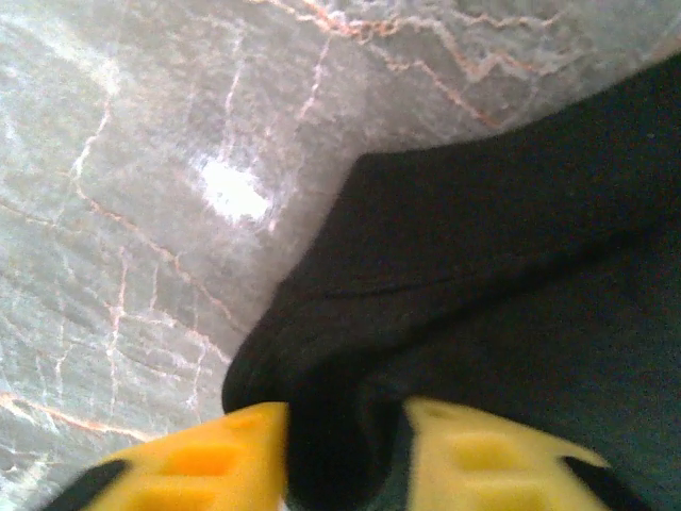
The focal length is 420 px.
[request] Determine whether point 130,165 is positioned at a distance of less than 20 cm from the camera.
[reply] yes
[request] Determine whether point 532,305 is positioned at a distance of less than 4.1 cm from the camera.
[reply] no
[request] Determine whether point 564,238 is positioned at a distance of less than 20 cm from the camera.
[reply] yes
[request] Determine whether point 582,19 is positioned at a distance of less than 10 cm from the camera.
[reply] yes
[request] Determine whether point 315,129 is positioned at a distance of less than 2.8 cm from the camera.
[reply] no
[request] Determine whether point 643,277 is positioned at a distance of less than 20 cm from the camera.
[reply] yes
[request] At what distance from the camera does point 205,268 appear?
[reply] approx. 8.7 cm
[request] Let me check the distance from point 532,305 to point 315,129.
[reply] approx. 4.8 cm
